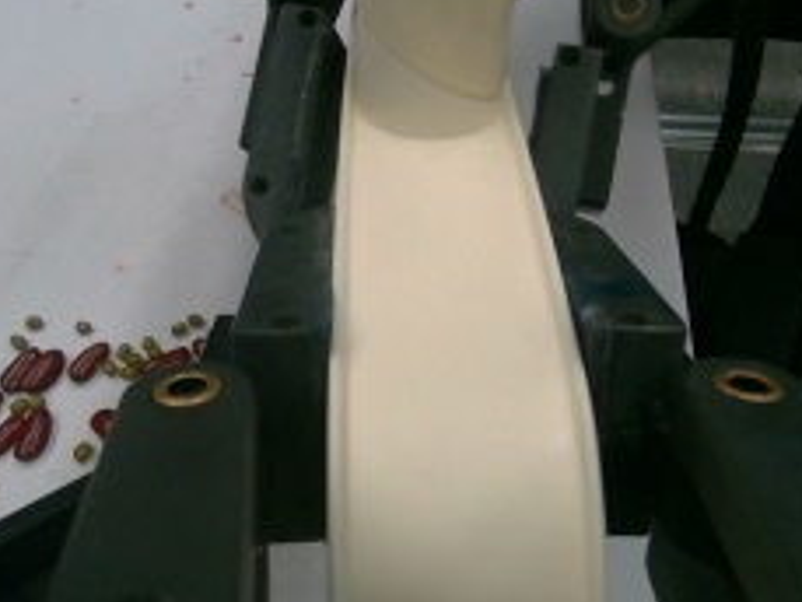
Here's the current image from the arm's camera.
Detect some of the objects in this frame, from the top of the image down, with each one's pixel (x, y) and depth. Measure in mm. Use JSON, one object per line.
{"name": "red kidney bean", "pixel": [82, 369], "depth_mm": 229}
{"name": "red kidney bean", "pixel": [47, 369], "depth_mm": 229}
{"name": "red kidney bean", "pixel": [12, 379], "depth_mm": 228}
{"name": "red kidney bean", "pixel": [36, 435], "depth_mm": 215}

